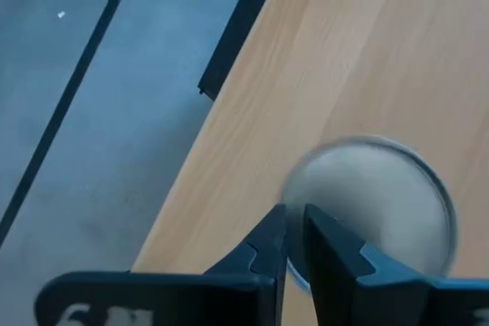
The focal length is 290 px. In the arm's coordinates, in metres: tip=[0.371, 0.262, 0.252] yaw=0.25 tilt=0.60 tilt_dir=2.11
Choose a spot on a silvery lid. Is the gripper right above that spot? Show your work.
Silvery lid: pixel (369, 204)
Going straight down, the gripper lands at: (310, 225)
Gap right in the picture ≈ 0.027 m
Gap up in the picture ≈ 0.004 m
Picture right, in the arm's axes = (cos(yaw), sin(yaw)) = (cos(0.25), sin(0.25)) = (0.969, 0.247)
Picture up, in the arm's axes = (-sin(yaw), cos(yaw)) = (-0.247, 0.969)
Move = gap right × picture right + gap up × picture up = 0.027 × (0.969, 0.247) + 0.004 × (-0.247, 0.969) = (0.025, 0.011) m
Target = tip + move = (0.371, 0.262) + (0.025, 0.011) = (0.396, 0.273) m
Length of the move = √(0.025² + 0.011²) = 0.027 m
Lined up (within 0.02 m)? 0.027 ≥ 0.02, so no
